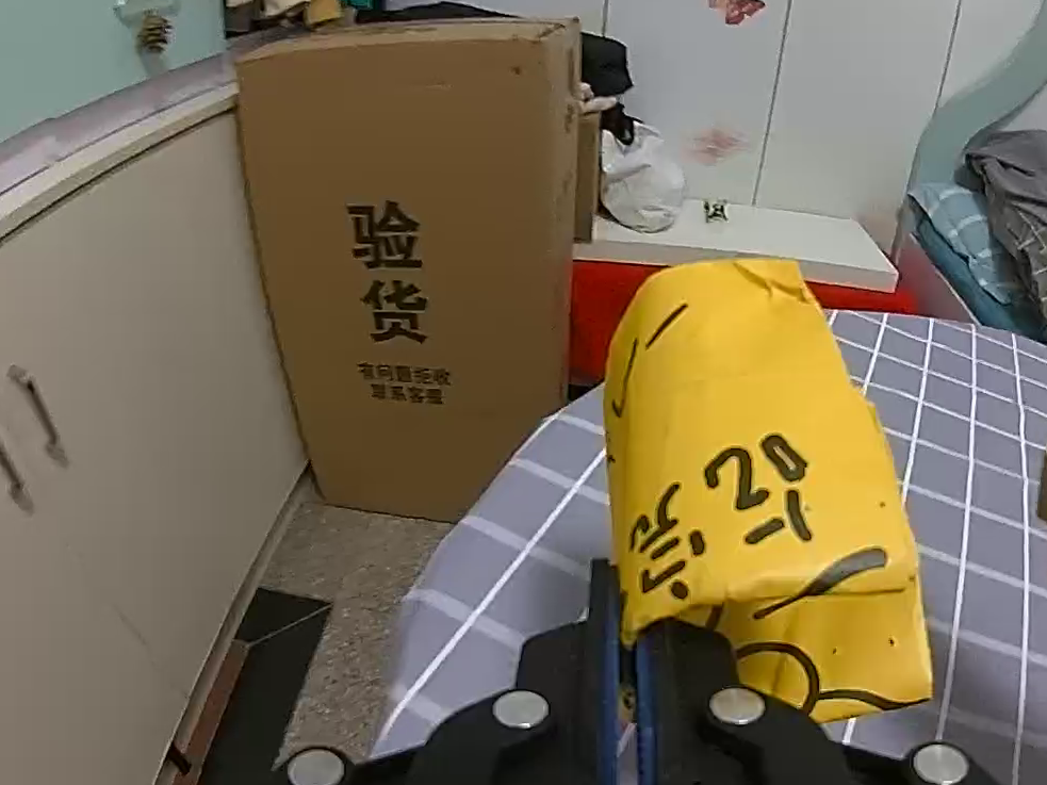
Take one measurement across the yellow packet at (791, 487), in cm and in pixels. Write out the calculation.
Real size: about 4.8 cm
Edge pixels: (611, 511), (894, 475)
Size in pixels = sqrt((894 - 611)^2 + (511 - 475)^2) = 285 px
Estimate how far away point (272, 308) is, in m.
0.915
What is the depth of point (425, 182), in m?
0.787
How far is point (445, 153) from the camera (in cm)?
76.2
